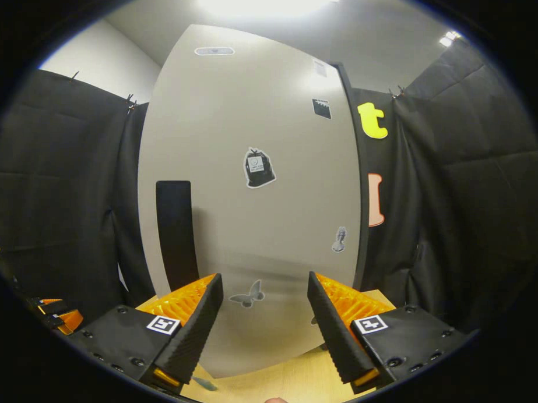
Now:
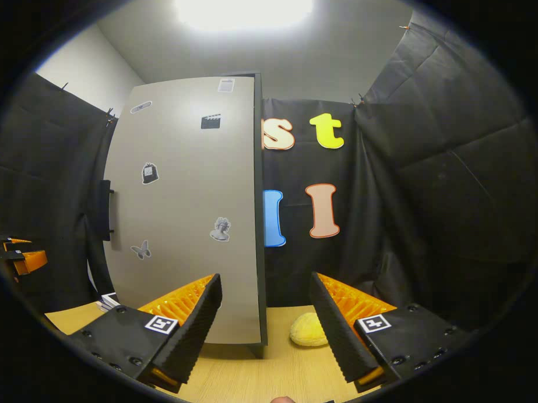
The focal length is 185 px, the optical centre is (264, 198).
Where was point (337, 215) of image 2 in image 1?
[382, 205]
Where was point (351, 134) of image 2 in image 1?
[392, 124]
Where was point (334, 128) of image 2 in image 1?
[378, 118]
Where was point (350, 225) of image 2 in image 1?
[392, 215]
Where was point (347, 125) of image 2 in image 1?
[389, 115]
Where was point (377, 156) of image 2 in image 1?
[419, 150]
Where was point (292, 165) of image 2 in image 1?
hidden
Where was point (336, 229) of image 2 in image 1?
[381, 218]
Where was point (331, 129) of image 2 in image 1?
[375, 119]
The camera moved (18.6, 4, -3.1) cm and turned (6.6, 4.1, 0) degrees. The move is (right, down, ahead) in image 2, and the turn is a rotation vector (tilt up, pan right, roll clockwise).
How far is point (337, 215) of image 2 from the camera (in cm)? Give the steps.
Match in image 1: (382, 205)
Lens distortion: too large to triangulate
Depth ≈ 90.5 cm
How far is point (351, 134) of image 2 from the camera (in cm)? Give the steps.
Match in image 1: (392, 124)
Lens distortion: too large to triangulate
Depth ≈ 99.1 cm
